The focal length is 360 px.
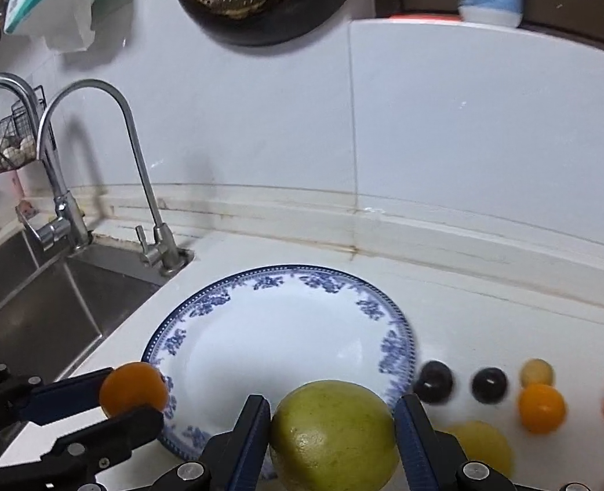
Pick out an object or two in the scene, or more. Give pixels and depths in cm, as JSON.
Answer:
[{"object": "larger green fruit", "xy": [334, 442], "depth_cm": 9.7}, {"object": "tabletop", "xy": [588, 326], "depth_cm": 25.3}]

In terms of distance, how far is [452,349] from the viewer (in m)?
0.259

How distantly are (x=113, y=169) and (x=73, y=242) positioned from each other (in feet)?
0.489

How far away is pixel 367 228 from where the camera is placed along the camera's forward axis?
379 mm

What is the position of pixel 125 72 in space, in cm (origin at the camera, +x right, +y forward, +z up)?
(-26.4, 44.5, 26.9)

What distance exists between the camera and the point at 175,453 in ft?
0.626

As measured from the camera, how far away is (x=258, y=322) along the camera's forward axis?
0.308 m

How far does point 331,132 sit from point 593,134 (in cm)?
25.7

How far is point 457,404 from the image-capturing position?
213 millimetres

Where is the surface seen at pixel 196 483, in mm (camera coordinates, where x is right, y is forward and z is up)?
(-26, 66, -53)

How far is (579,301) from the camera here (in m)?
0.282

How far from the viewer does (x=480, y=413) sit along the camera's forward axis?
0.666 feet

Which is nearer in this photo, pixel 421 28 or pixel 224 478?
pixel 224 478

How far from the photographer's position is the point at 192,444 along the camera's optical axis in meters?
0.198

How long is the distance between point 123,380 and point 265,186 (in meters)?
0.321

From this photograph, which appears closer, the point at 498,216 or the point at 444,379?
the point at 444,379

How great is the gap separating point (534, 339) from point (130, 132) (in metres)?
0.455

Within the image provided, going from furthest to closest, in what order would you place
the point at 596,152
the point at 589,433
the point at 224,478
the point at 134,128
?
1. the point at 134,128
2. the point at 596,152
3. the point at 589,433
4. the point at 224,478
